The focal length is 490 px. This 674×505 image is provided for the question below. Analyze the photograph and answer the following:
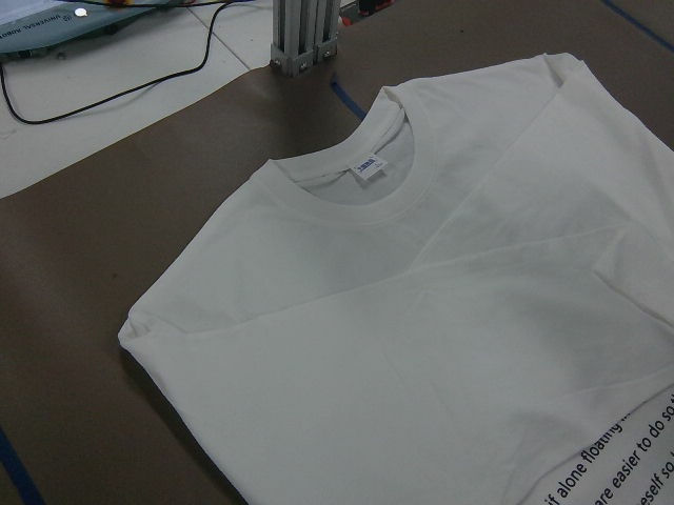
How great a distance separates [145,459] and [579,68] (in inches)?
23.02

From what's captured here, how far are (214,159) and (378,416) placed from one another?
0.871 feet

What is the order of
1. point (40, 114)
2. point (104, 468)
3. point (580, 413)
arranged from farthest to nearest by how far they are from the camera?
point (40, 114), point (580, 413), point (104, 468)

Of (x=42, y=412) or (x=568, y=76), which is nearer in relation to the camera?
(x=42, y=412)

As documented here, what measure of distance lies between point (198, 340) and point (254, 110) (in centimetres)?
23.3

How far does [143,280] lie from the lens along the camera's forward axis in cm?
38.8

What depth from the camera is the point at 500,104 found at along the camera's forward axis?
52.0 cm

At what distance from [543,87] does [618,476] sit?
1.290 feet

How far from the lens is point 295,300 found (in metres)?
0.394

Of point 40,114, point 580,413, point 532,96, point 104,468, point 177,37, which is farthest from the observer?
point 177,37

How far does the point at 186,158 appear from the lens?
1.458 feet

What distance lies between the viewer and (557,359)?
0.392 meters

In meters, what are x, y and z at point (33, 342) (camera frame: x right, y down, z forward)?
(-0.222, 0.064, 0.356)

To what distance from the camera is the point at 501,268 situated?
0.427 m

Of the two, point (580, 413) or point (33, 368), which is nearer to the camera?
point (33, 368)

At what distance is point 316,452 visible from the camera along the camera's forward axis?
0.343m

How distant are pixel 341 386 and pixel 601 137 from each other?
0.383 m

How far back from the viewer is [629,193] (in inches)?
18.91

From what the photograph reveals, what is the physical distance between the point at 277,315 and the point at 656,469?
0.306 m

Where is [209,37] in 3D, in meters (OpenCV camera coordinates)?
(-0.174, -0.295, 0.662)

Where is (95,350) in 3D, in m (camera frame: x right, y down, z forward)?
(-0.178, 0.070, 0.359)

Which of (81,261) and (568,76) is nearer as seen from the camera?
(81,261)

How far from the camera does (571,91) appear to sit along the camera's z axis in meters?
0.542
